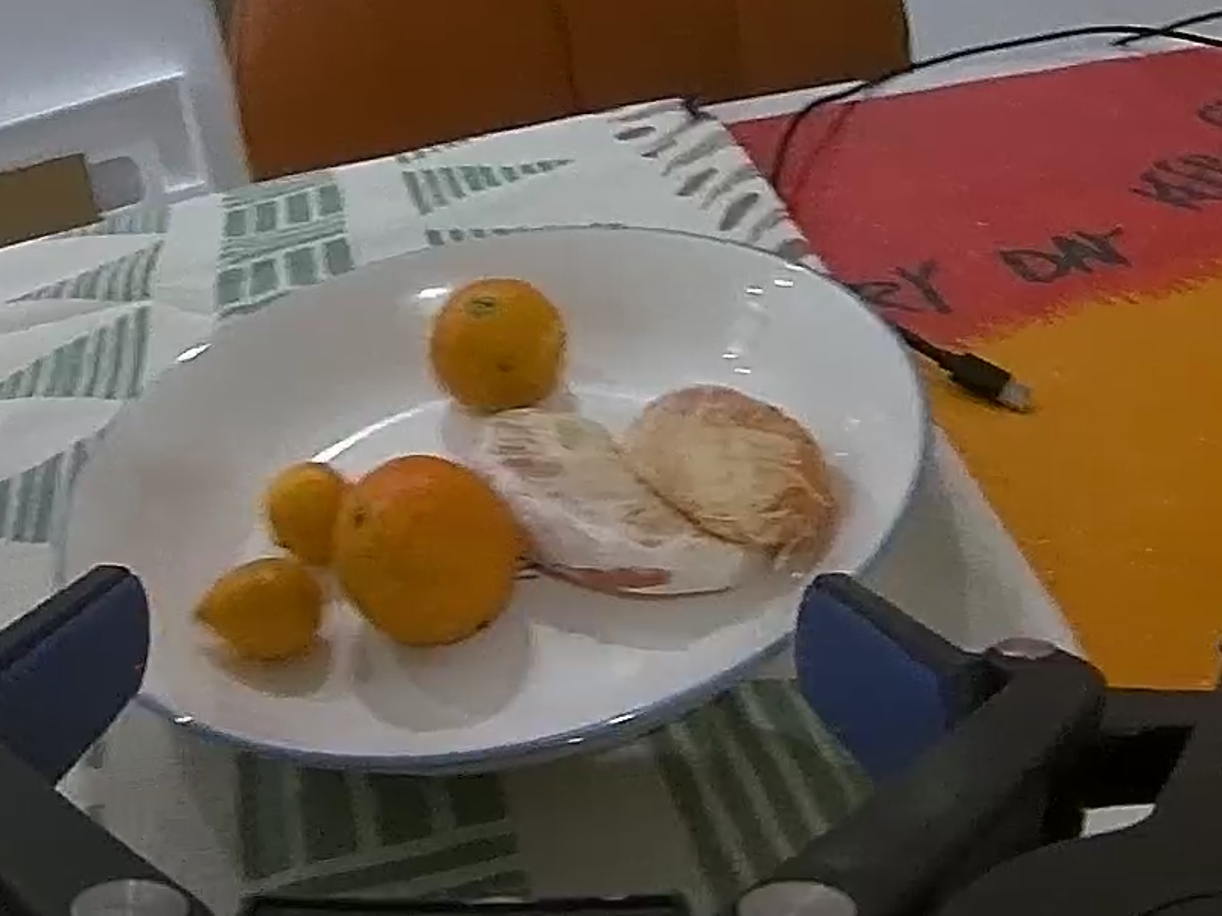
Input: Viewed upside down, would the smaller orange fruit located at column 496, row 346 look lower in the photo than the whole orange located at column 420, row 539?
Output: yes
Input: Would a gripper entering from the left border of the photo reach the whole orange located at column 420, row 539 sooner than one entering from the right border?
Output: yes
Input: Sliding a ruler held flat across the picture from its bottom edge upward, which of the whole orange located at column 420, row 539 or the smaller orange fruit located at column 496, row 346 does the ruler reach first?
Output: the whole orange
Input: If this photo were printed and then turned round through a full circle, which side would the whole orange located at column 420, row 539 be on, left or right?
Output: left
